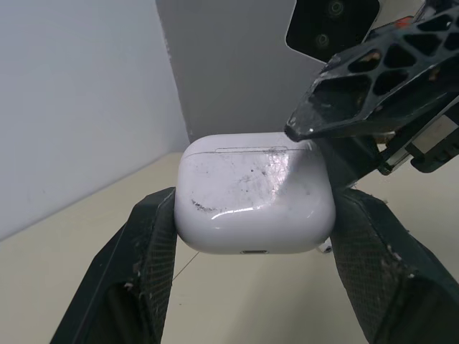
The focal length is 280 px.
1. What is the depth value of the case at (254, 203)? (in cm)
8.4 cm
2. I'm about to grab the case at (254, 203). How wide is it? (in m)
0.048 m
